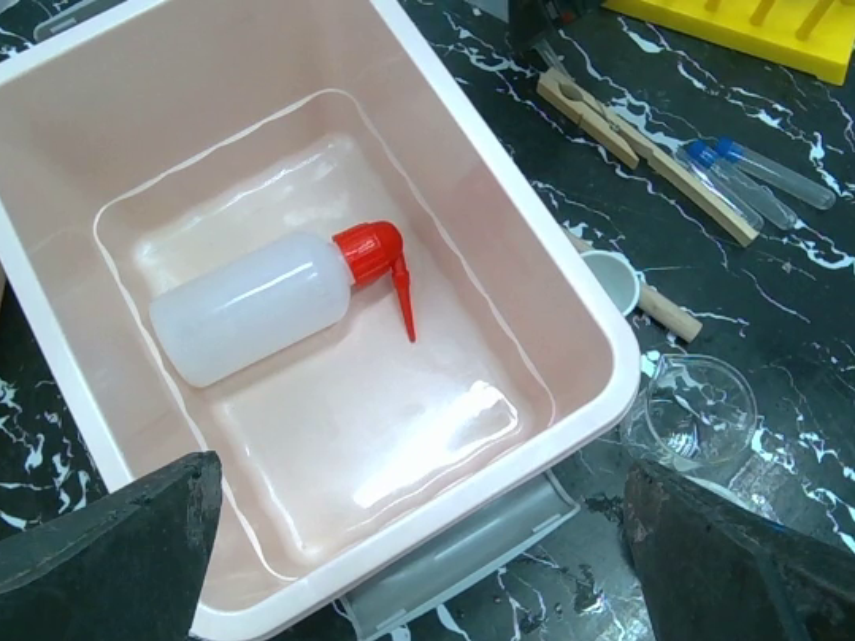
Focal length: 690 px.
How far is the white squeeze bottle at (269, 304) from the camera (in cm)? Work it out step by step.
Real size ≈ 14.9 cm
Edge pixels: (154, 330), (408, 274)
Size in pixels = √((408 − 154)² + (330 − 274)²) = 260 px
Depth = focal length × real size ÷ size in pixels = 690 × 14.9 ÷ 260 = 39.5 cm
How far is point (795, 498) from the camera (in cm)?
40.3
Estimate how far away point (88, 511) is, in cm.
10.7
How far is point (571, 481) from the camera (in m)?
0.410
